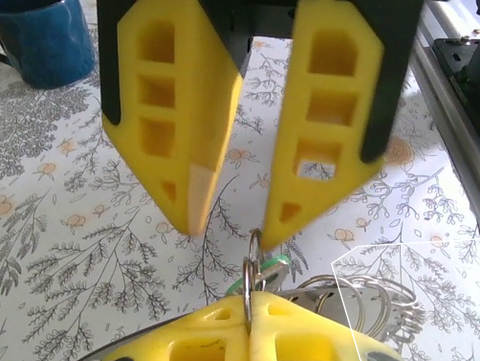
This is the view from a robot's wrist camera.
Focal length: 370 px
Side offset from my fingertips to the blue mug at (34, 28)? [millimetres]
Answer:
198 millimetres left.
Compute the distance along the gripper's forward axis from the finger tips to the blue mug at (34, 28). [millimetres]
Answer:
300 millimetres along the approach axis.
